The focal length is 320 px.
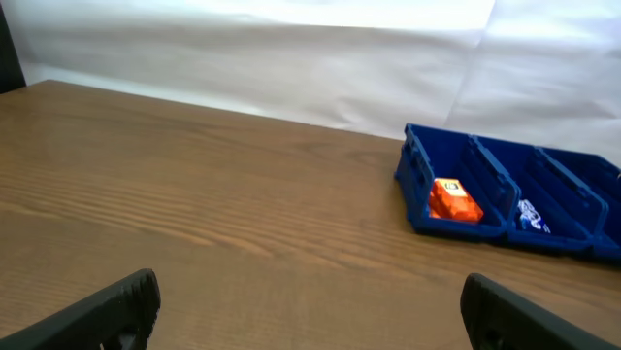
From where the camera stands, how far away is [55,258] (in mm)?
285

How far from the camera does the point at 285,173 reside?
18.14 inches

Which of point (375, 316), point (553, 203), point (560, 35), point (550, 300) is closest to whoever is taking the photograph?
point (375, 316)

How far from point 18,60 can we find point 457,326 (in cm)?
87.2

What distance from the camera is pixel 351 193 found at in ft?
1.441

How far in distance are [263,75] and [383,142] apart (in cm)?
25.8

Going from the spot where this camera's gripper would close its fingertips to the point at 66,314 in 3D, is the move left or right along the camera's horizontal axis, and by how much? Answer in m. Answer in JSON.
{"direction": "left", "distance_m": 0.053}

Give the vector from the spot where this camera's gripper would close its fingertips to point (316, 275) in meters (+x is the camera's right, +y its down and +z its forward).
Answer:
(0.013, 0.062, 0.213)

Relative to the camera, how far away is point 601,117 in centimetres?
55.3

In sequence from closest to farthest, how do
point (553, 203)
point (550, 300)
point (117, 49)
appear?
point (550, 300), point (553, 203), point (117, 49)

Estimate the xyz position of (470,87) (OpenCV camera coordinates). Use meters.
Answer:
(0.291, -0.155, 0.547)

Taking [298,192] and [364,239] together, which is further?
[298,192]

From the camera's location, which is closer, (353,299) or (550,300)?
(353,299)

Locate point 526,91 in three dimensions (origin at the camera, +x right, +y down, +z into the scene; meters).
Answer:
(0.387, -0.146, 0.542)

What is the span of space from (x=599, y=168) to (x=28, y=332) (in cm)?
62.3

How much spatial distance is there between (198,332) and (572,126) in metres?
0.689

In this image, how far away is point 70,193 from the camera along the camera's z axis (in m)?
0.360

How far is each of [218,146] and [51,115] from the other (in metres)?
0.283

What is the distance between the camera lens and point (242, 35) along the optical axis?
55.0cm

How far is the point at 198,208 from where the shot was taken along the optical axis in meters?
0.369

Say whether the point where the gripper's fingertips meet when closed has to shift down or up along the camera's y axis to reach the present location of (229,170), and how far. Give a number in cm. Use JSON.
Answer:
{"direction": "up", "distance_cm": 4.3}

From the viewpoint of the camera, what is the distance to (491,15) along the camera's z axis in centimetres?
48.8

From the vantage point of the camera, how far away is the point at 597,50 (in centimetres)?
49.9

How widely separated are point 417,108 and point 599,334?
0.397 m

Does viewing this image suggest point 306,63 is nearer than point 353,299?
No

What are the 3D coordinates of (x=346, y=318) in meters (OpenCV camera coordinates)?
(0.038, 0.124, 0.273)

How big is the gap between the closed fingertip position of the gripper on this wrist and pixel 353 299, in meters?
0.215
